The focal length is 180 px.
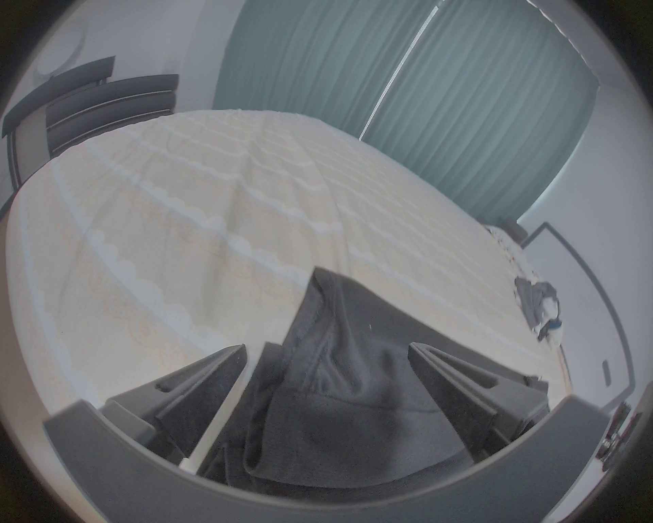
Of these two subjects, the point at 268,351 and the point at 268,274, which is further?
the point at 268,274

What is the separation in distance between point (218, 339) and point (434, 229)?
0.457 meters

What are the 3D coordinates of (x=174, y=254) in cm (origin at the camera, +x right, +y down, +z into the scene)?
(-11.0, -0.5, 10.5)

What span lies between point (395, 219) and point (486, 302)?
0.837ft

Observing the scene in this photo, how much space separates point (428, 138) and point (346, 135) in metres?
0.743

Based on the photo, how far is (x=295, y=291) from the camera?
0.136 metres

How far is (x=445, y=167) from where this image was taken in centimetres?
119.1

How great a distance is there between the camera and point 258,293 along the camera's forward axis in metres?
0.122

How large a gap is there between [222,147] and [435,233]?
1.528 ft

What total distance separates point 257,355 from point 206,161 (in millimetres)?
254

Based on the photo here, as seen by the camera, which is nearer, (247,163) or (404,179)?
(247,163)

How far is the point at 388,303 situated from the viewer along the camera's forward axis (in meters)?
0.151

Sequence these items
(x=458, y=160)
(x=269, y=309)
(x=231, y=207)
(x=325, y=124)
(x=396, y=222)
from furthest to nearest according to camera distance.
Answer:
(x=458, y=160) > (x=325, y=124) > (x=396, y=222) > (x=231, y=207) > (x=269, y=309)

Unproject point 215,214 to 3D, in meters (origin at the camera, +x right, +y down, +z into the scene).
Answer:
(-0.101, -0.043, 0.144)

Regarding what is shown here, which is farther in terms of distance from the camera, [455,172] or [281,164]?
[455,172]

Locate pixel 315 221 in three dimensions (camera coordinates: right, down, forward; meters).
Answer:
(-0.011, -0.046, 0.199)

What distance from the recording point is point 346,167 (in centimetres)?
40.2

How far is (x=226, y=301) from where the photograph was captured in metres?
0.108

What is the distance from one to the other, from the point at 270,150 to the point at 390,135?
1.354m

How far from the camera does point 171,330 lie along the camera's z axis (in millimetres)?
78

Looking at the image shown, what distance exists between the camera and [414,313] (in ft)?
0.565

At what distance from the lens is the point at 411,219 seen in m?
0.347

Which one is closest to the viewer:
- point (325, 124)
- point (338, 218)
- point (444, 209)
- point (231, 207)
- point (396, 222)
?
point (231, 207)
